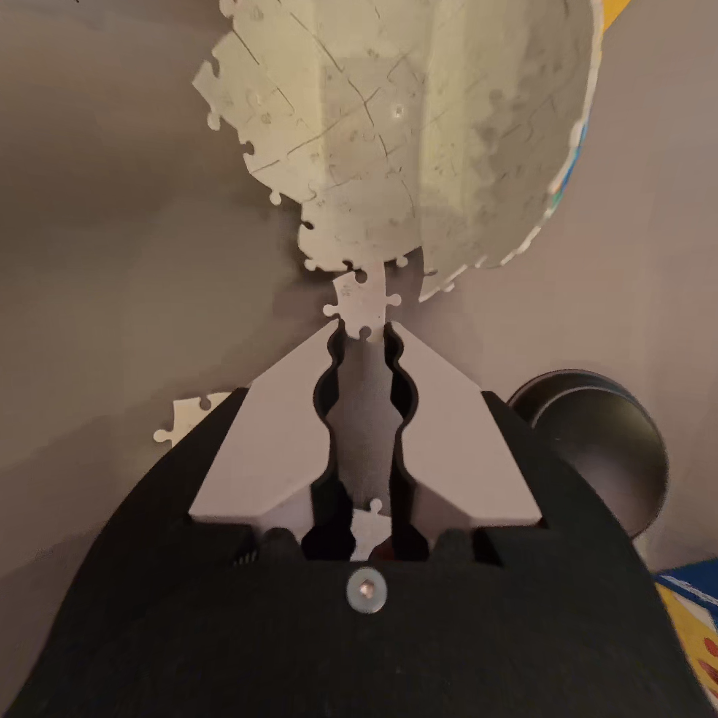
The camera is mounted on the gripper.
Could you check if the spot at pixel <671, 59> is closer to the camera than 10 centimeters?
no
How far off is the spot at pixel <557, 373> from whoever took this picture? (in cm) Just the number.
17.5
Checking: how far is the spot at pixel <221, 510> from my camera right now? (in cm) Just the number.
6.5
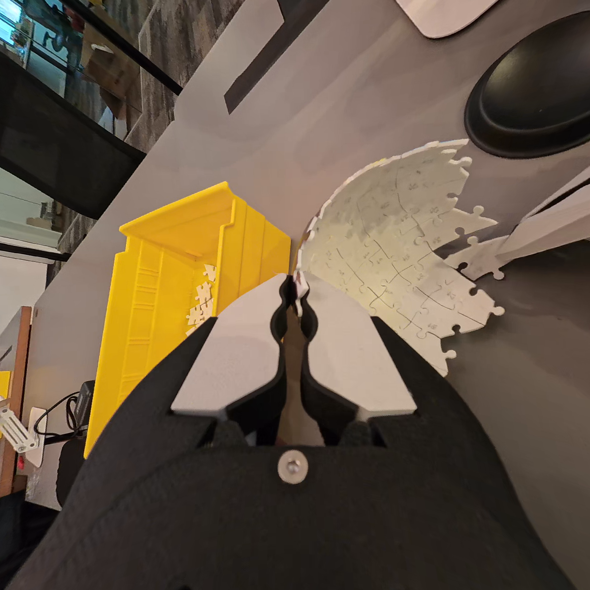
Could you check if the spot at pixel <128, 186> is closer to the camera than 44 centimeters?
no
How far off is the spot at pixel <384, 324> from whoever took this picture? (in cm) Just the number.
9.0
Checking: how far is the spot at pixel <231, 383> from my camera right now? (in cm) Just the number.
6.9
